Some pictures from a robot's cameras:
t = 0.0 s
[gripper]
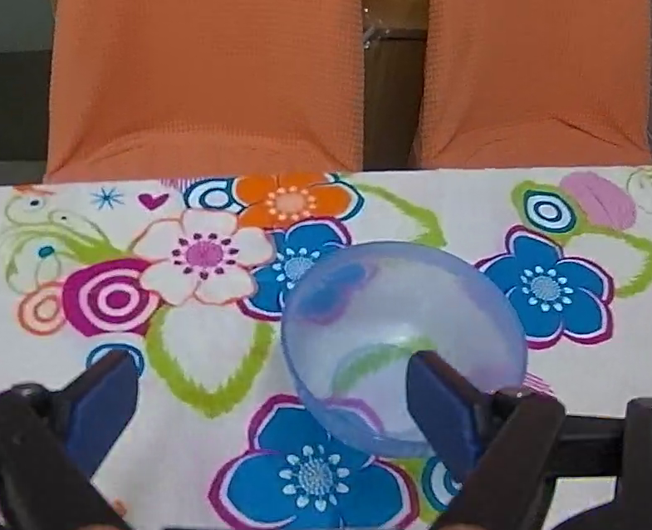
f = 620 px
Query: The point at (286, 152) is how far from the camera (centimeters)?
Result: It's 74.4 centimeters away.
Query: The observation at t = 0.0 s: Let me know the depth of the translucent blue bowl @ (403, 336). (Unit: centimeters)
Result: Maybe 29.1 centimeters.
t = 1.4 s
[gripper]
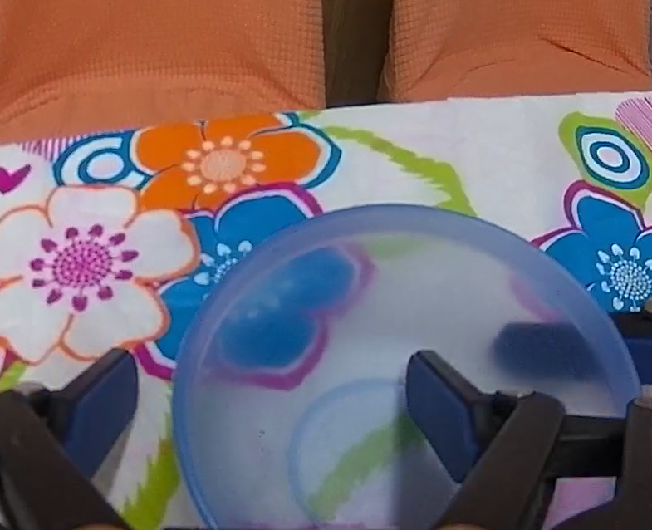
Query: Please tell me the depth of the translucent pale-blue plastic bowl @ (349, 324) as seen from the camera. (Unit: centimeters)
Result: 14.4 centimeters, roughly.
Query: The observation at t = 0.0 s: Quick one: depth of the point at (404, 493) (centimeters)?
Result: 24.1 centimeters, roughly.
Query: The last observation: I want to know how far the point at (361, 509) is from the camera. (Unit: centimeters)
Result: The camera is 14.2 centimeters from the point at (361, 509).
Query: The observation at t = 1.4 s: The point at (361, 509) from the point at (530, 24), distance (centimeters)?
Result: Roughly 69.8 centimeters.
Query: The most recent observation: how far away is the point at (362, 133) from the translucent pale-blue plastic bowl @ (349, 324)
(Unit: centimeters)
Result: Just about 10.5 centimeters.
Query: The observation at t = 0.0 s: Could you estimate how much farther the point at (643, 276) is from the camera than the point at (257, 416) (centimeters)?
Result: Depth difference is 8.2 centimeters.
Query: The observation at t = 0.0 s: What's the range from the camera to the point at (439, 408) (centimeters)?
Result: I'd say 12.2 centimeters.
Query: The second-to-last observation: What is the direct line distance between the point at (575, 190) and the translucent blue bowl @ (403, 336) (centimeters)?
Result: Roughly 18.0 centimeters in a straight line.
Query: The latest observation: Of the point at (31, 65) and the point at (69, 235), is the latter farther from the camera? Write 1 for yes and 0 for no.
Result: 0
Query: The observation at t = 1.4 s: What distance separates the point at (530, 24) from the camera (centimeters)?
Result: Around 69.3 centimeters.
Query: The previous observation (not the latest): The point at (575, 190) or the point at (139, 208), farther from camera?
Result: The point at (575, 190).
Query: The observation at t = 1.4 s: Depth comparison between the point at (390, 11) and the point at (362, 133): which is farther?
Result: The point at (390, 11) is more distant.
